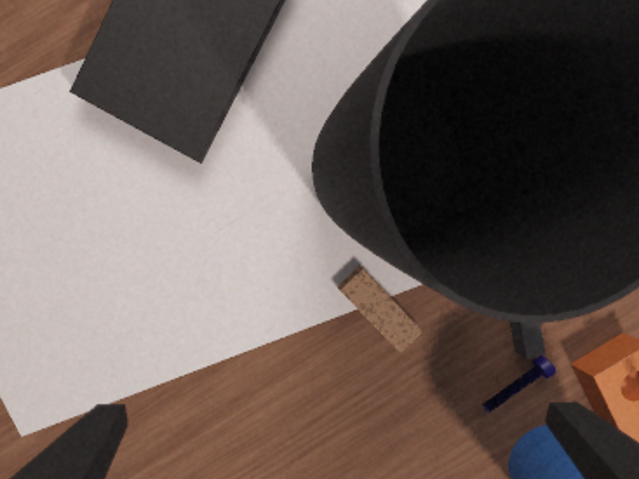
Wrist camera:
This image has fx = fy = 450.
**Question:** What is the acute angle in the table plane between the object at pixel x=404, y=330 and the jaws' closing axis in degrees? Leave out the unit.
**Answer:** 46

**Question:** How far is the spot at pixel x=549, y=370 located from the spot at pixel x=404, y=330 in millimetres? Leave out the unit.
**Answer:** 106

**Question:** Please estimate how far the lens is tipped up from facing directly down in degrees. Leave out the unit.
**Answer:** 11

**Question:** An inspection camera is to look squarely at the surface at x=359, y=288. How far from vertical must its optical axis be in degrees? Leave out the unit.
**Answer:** 1

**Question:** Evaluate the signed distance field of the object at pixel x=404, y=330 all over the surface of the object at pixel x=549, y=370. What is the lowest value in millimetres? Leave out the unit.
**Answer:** 72

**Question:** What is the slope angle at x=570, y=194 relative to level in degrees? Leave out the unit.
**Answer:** 89

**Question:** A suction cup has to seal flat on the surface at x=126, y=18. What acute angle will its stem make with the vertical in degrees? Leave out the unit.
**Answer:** 0

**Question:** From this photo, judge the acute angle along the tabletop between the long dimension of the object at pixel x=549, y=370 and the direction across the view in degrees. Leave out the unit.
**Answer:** 36

